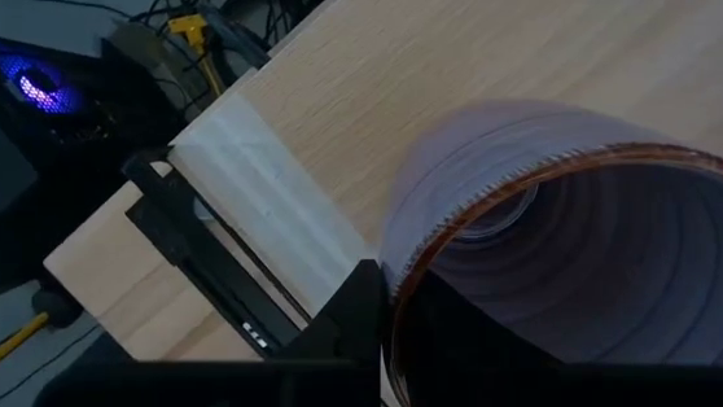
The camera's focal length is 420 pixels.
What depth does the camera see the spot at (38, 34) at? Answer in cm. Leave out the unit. 113.6
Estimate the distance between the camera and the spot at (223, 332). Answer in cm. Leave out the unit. 38.6
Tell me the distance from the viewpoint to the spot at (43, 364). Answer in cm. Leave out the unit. 96.2
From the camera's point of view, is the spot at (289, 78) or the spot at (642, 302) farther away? spot at (289, 78)
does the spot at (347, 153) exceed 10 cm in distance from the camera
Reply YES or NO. YES
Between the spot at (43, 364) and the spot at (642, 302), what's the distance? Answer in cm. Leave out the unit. 123.2
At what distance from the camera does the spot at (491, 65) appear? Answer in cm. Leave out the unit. 19.0
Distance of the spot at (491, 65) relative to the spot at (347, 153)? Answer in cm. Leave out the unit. 7.6
